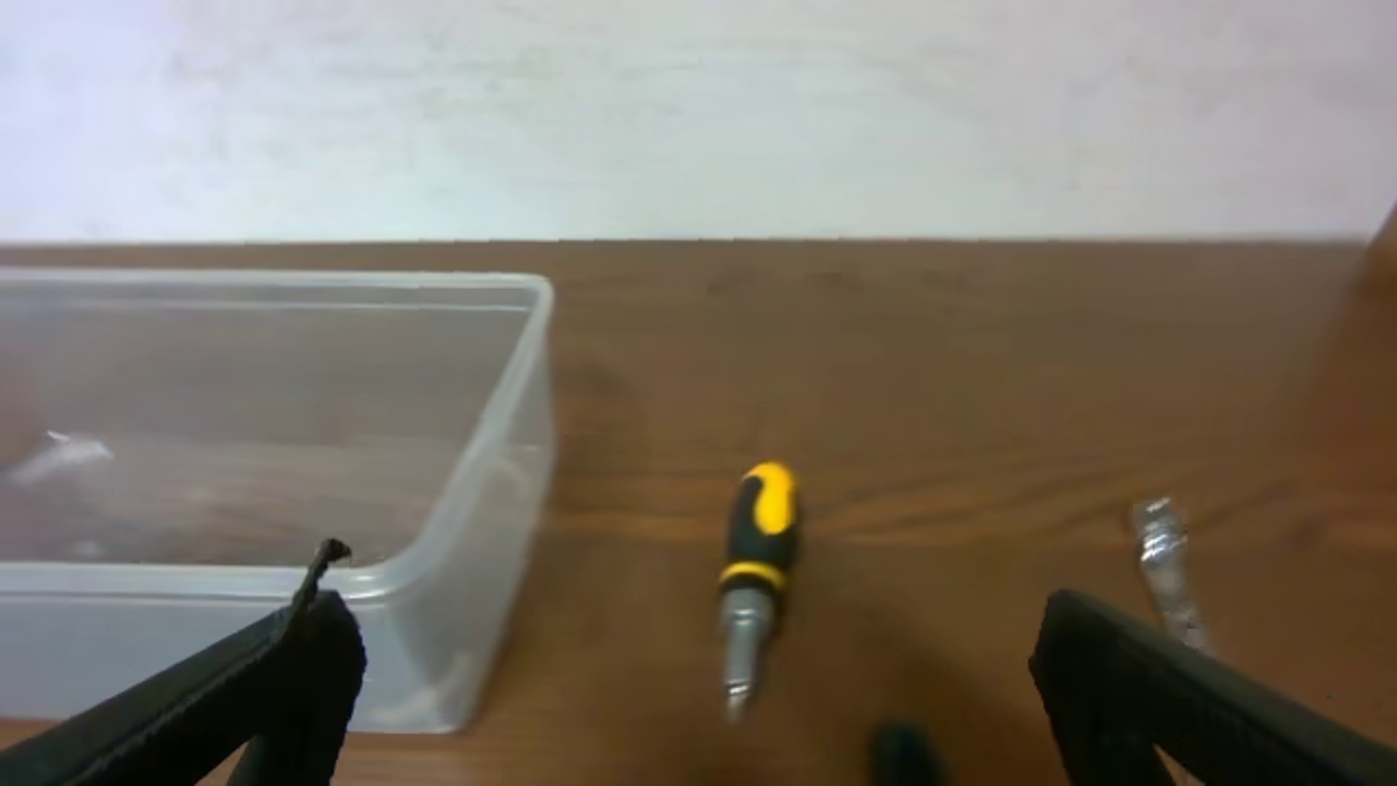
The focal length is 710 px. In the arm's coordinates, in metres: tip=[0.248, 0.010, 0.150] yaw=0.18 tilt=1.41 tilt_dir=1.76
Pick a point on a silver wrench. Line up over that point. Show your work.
Silver wrench: at (1164, 562)
Where the gripper would land: below the picture
Offset right in the picture ≈ 0.200 m
Offset up in the picture ≈ 0.162 m
Picture right, in the arm's axes = (cos(yaw), sin(yaw)) = (cos(0.18), sin(0.18)) = (0.984, 0.179)
Picture up, in the arm's axes = (-sin(yaw), cos(yaw)) = (-0.179, 0.984)
Move = offset right * picture right + offset up * picture up = 0.200 * (0.984, 0.179) + 0.162 * (-0.179, 0.984) = (0.168, 0.195) m
Target = tip + move = (0.248, 0.010) + (0.168, 0.195) = (0.416, 0.205) m
Distance to move = sqrt(0.168^2 + 0.195^2) = 0.257 m
Already lined up (within 0.02 m)? 0.257 >= 0.02, so no
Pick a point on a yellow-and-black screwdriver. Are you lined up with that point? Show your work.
Yellow-and-black screwdriver: at (751, 555)
Where the gripper would land: below the picture
Offset right in the picture ≈ 0.015 m
Offset up in the picture ≈ 0.145 m
Picture right, in the arm's axes = (cos(yaw), sin(yaw)) = (cos(0.18), sin(0.18)) = (0.984, 0.179)
Picture up, in the arm's axes = (-sin(yaw), cos(yaw)) = (-0.179, 0.984)
Move = offset right * picture right + offset up * picture up = 0.015 * (0.984, 0.179) + 0.145 * (-0.179, 0.984) = (-0.011, 0.145) m
Target = tip + move = (0.248, 0.010) + (-0.011, 0.145) = (0.237, 0.155) m
Distance to move = sqrt((-0.011)^2 + 0.145^2) = 0.145 m
Lined up (within 0.02 m)? 0.145 >= 0.02, so no
